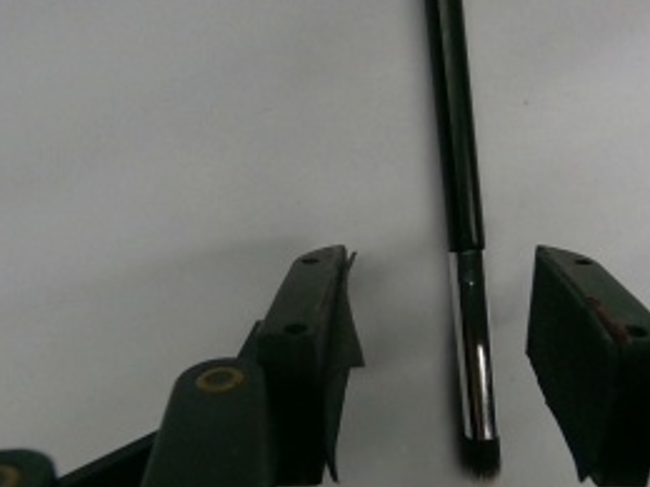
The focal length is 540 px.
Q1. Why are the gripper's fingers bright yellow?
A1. The gripper's fingers aren't bright yellow; they're dark, almost black.

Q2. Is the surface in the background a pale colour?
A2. Yes, it's pale grey.

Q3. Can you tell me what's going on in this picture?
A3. A slim brush with a black handle and a shiny metal collar lies on a pale grey surface, between the two dark fingers of a gripper.

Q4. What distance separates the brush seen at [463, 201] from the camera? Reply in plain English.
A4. The brush seen at [463, 201] is at a depth of 0.109 meters.

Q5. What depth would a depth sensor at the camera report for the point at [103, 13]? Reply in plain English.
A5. Measured from the camera, the point at [103, 13] is 0.109 meters away.

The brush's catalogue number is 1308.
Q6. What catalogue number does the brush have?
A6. The brush's catalogue number is 1308.

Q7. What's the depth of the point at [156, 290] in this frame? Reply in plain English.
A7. The distance from the camera to the point at [156, 290] is 0.113 meters.

